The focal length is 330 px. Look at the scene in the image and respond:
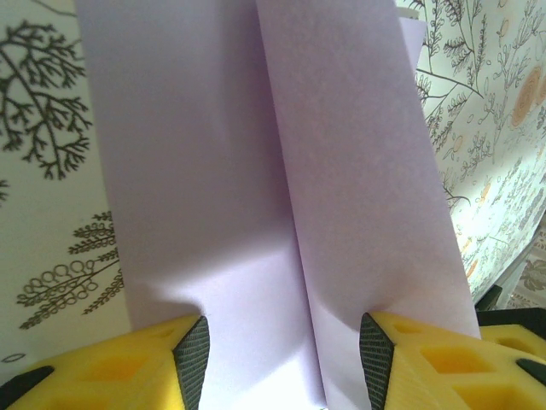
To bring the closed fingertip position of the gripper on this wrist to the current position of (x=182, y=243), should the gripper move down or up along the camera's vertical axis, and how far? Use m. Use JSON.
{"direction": "up", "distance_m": 0.025}

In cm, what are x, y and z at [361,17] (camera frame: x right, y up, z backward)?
(1.8, 3.9, -6.8)

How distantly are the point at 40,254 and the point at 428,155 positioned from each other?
0.08m

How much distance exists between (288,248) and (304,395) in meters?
0.10

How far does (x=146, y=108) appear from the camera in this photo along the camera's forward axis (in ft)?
0.20

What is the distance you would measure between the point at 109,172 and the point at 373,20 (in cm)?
6.0

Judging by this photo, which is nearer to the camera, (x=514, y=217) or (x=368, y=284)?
(x=368, y=284)

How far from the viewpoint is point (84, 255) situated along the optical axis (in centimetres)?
6.4

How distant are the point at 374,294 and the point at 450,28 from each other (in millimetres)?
102

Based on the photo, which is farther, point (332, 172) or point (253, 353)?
point (253, 353)

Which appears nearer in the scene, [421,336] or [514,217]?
[421,336]

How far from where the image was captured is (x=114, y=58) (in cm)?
5.5

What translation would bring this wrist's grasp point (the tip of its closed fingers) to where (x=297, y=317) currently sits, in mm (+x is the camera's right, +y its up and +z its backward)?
(6, -9, -34)

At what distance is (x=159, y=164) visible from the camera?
6.7 cm

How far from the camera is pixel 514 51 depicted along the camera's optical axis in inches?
6.79

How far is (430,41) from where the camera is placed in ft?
0.38

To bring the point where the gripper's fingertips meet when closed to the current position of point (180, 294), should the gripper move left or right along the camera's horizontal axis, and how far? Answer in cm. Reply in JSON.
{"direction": "left", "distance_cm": 2.6}

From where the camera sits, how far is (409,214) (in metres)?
0.08

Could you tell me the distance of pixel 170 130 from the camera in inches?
2.59

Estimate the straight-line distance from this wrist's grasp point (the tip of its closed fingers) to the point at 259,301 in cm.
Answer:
1.6

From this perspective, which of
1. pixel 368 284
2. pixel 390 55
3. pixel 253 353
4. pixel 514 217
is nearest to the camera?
pixel 390 55

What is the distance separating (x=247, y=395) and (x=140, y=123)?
10.9cm

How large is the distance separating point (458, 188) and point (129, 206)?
0.19 m

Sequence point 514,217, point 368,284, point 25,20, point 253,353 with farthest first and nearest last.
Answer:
point 514,217 > point 253,353 > point 368,284 > point 25,20

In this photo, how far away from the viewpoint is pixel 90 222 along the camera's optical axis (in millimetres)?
62

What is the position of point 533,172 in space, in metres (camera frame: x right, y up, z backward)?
(0.262, 0.034, -0.334)

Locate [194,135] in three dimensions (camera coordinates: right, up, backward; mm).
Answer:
(-17, 15, -70)
